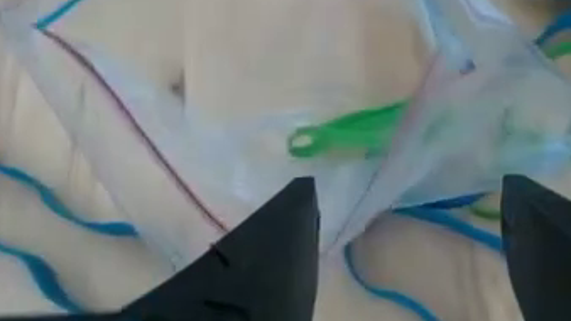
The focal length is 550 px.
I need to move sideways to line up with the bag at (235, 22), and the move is 8.0 cm left.
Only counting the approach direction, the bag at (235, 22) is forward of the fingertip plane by 20.0 cm.
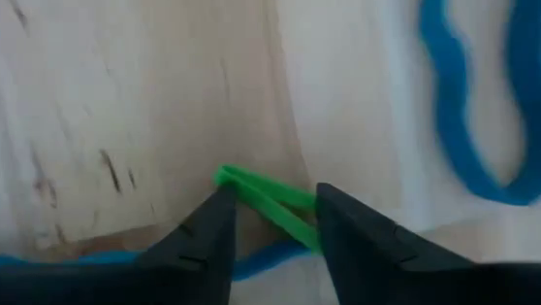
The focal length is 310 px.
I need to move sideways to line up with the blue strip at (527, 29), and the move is 10.1 cm right.
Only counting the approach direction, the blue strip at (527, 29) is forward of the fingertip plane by 3.8 cm.
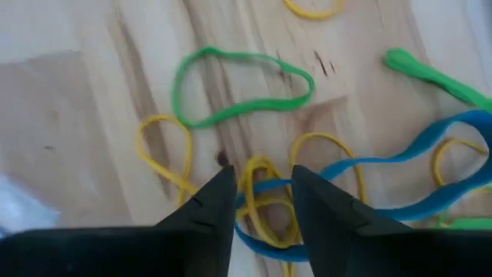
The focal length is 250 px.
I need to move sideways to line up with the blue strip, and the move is 11.9 cm right.
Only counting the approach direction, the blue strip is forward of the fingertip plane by 3.7 cm.
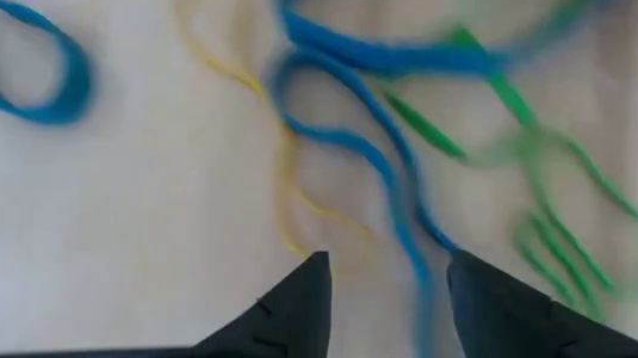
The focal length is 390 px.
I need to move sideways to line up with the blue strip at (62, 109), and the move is 13.7 cm left.
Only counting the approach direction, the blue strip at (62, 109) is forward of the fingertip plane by 7.3 cm.
